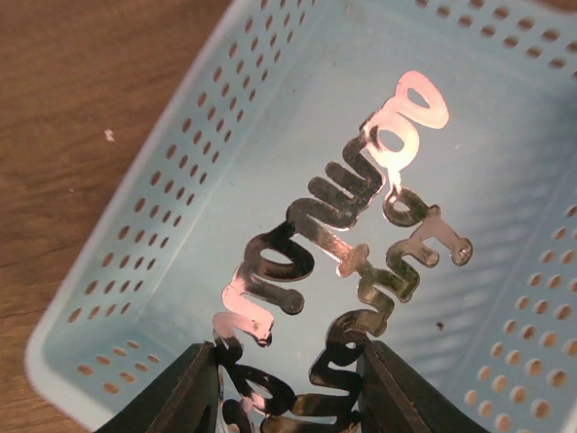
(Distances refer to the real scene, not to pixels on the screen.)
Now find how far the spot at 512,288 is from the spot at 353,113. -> 14.7cm
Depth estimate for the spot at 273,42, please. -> 23.2cm
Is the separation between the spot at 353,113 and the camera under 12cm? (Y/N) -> N
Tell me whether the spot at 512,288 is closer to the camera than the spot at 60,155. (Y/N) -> Y
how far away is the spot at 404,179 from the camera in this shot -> 24.7cm
